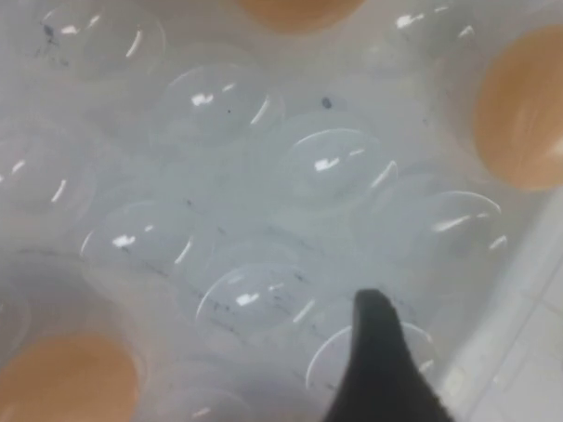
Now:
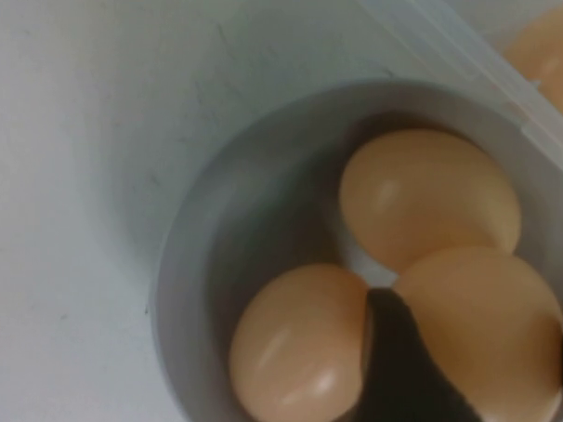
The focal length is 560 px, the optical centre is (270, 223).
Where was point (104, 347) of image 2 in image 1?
out of view
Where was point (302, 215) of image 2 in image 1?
out of view
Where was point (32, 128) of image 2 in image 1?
out of view
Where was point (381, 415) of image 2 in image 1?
on the gripper
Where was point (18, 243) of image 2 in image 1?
out of view
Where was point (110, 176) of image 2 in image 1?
out of view
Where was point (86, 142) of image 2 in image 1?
out of view
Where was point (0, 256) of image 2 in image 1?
out of view
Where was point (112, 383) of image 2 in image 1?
out of view
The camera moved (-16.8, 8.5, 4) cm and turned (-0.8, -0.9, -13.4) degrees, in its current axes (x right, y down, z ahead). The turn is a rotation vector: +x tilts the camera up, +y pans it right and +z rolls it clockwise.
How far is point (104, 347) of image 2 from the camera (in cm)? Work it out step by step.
Match in image 1: out of view, so can't triangulate
Depth ≈ 21.2 cm
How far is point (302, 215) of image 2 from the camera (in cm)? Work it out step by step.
Match in image 1: out of view, so can't triangulate
Depth ≈ 19.4 cm
